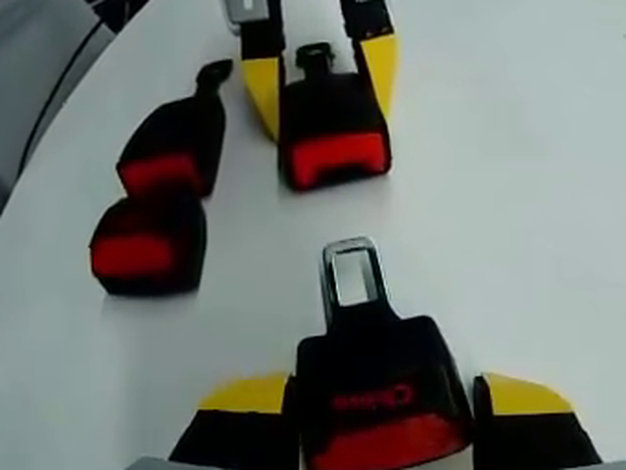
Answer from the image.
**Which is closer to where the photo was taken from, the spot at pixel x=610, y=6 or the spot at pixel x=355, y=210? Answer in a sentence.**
Of the spot at pixel x=610, y=6 and the spot at pixel x=355, y=210, the one in front from the camera's view is the spot at pixel x=355, y=210.

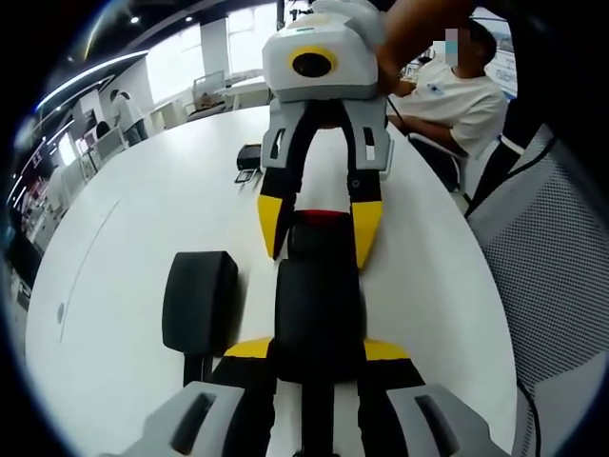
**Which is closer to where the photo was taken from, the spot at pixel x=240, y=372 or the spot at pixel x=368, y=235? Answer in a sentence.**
Of the spot at pixel x=240, y=372 and the spot at pixel x=368, y=235, the one in front from the camera's view is the spot at pixel x=240, y=372.

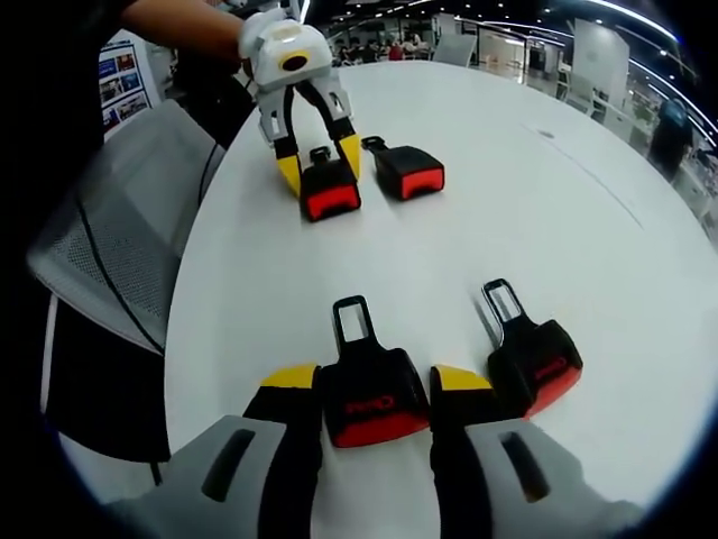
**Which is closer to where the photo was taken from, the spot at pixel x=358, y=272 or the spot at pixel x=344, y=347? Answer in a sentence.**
Of the spot at pixel x=358, y=272 and the spot at pixel x=344, y=347, the one in front from the camera's view is the spot at pixel x=344, y=347.

